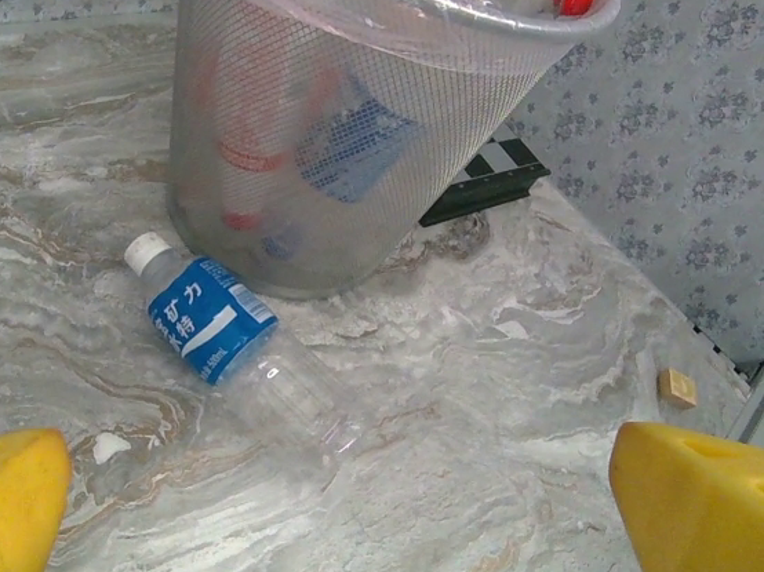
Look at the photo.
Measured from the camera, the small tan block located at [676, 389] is 52.2 centimeters away.
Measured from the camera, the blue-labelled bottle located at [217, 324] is 35.0 centimeters away.
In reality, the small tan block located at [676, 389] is 3.7 centimeters wide.
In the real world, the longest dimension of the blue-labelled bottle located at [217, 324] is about 21.3 centimeters.
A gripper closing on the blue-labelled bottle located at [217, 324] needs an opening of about 6.0 centimeters.
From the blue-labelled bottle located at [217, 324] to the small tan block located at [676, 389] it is 45.3 centimeters.
